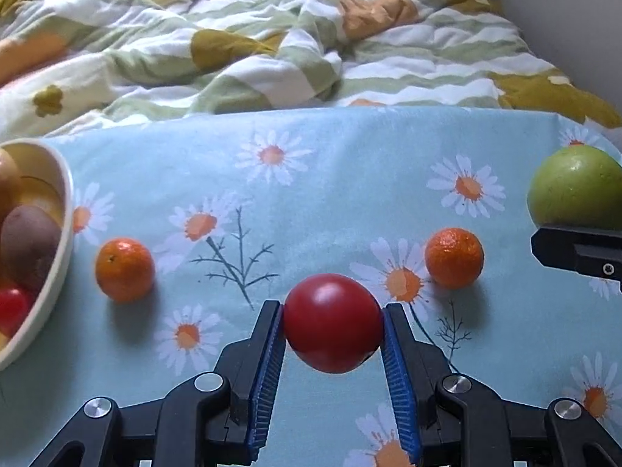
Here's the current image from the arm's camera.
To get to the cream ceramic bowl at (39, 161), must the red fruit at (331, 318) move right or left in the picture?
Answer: left
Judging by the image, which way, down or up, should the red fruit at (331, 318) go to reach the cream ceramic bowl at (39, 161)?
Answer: up
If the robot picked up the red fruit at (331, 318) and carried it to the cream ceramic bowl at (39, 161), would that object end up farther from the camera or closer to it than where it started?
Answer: farther
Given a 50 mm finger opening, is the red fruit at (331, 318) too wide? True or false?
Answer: false
